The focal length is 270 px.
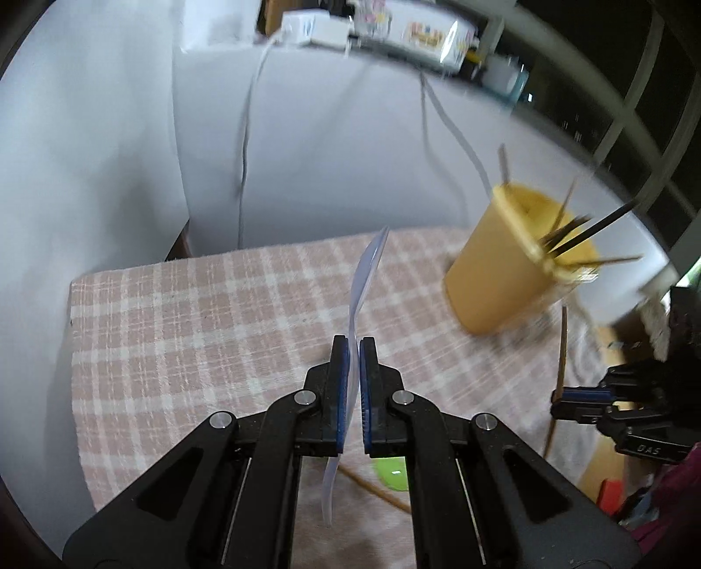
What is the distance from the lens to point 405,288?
28.8 cm

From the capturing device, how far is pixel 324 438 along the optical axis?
0.208ft

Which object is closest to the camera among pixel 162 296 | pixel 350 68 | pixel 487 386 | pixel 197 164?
pixel 162 296

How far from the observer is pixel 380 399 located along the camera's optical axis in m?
0.078

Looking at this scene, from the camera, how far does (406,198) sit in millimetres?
414

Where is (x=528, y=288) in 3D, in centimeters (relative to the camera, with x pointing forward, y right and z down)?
(19.5, 15.2, 1.1)

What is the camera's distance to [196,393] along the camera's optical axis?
0.557ft

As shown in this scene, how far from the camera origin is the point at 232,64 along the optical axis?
240 millimetres

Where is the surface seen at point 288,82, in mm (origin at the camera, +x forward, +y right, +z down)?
(270, -78, -245)

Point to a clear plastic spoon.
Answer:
(366,272)

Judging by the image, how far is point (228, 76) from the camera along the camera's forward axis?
9.98 inches

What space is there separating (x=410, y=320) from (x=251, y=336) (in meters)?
0.152

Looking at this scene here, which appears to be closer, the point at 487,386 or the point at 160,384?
the point at 160,384

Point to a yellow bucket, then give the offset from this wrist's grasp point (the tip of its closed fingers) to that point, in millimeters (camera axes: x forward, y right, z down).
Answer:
(504,280), offset (80, 136, -30)

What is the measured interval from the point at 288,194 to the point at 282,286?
0.220 m

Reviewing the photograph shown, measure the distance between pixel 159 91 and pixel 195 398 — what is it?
364mm

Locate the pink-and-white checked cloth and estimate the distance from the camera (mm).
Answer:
(197, 324), 203 mm

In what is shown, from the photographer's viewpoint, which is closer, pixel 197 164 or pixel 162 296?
pixel 162 296

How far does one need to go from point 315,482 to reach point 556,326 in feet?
1.208

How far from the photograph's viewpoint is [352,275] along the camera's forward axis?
27.9 cm
